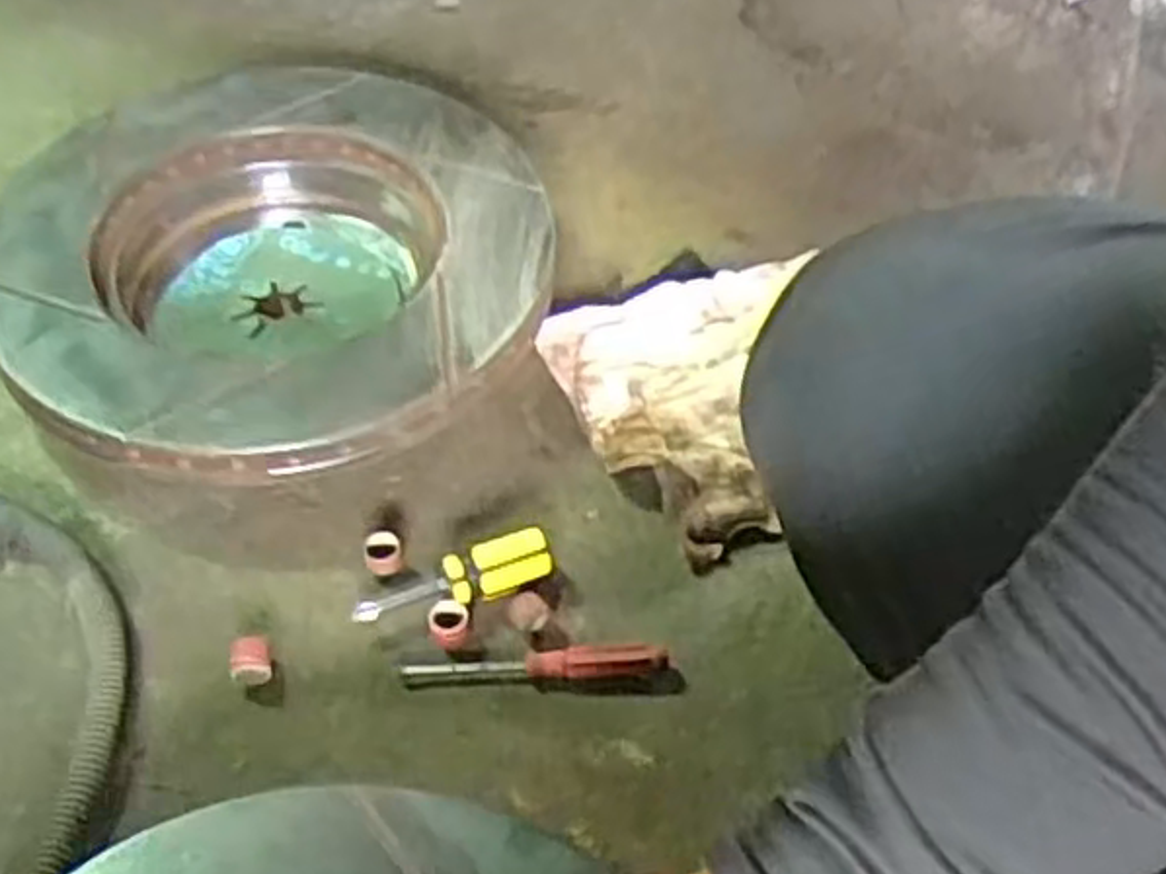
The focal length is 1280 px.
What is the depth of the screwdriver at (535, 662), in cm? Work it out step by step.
Edge pixels: (399, 671), (673, 664)
Actual size across the view: about 10.5 cm
Size in pixels = sqrt((673 - 399)^2 + (671 - 664)^2) = 274 px
Distance from the camera = focal length * actual size / size in pixels = 1280 * 10.5 / 274 = 49.1 cm
